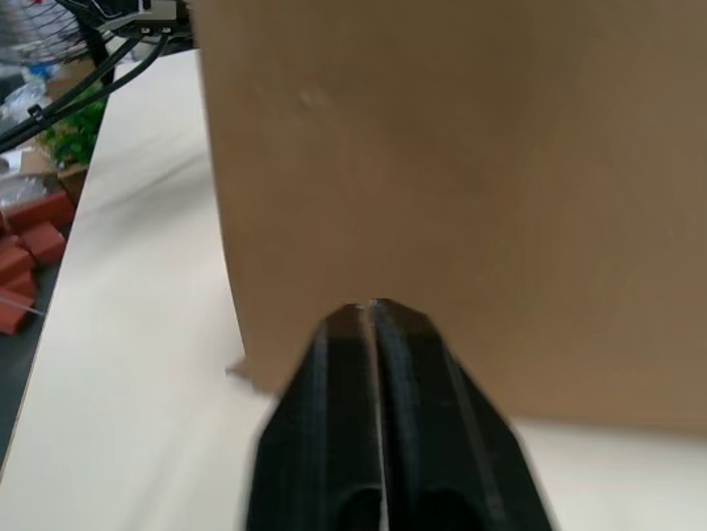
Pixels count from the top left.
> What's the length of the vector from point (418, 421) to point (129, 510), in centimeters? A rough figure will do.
13 cm
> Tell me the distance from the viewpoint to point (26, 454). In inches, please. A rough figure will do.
7 in
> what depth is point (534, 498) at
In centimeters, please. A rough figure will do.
6 cm
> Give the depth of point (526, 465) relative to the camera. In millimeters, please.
65 mm
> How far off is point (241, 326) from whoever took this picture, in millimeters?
150 mm
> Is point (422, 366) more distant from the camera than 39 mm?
Yes
